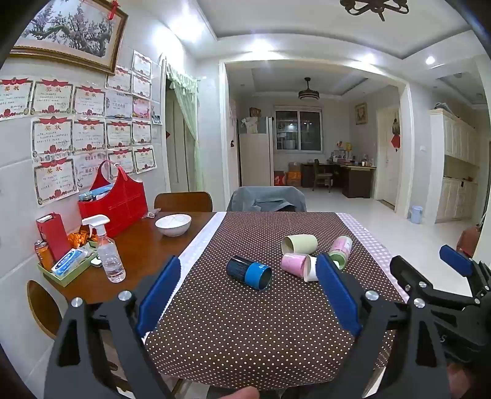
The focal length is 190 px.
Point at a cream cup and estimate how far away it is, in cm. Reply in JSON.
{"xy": [299, 244], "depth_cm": 56.1}
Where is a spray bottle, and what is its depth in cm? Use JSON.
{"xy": [106, 249], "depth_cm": 43.6}
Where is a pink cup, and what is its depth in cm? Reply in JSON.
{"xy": [294, 265], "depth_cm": 48.4}
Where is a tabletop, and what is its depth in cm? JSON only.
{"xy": [138, 242], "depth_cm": 70.9}
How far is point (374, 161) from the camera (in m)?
3.48
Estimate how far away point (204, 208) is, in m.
1.21
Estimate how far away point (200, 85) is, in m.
2.28
